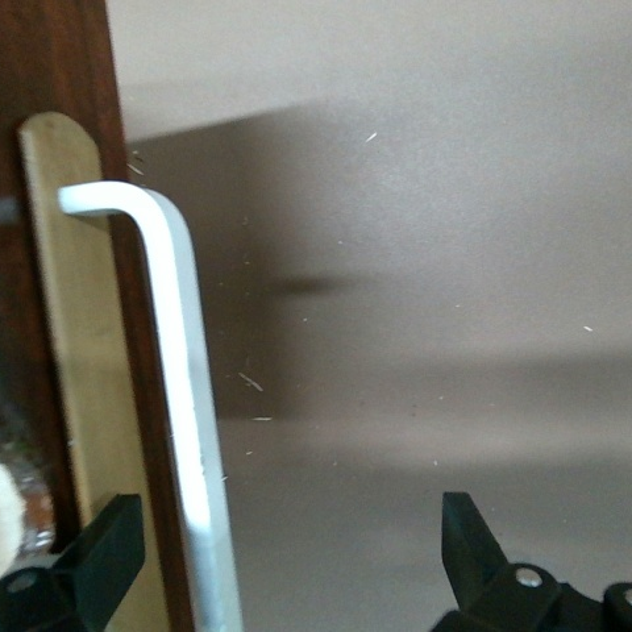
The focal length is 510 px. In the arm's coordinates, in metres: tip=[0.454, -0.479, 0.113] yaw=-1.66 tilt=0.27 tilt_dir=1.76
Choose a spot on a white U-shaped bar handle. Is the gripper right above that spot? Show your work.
White U-shaped bar handle: pixel (215, 595)
Where the gripper would land: (359, 397)
Gap right in the image ≈ -0.010 m
Gap up in the image ≈ -0.008 m
Image right, in the arm's axes = (cos(yaw), sin(yaw)) = (cos(-1.66), sin(-1.66)) = (-0.089, -0.996)
Image up, in the arm's axes = (-sin(yaw), cos(yaw)) = (0.996, -0.089)
Move = gap right * image right + gap up * image up = -0.010 * (-0.089, -0.996) + (-0.008) * (0.996, -0.089) = (-0.007, 0.011) m
New position = tip + move = (0.454, -0.479) + (-0.007, 0.011) = (0.447, -0.468) m
Distance to move = sqrt((-0.007)^2 + 0.011^2) = 0.013 m
Lined up (within 0.02 m)? 0.013 < 0.02, so yes
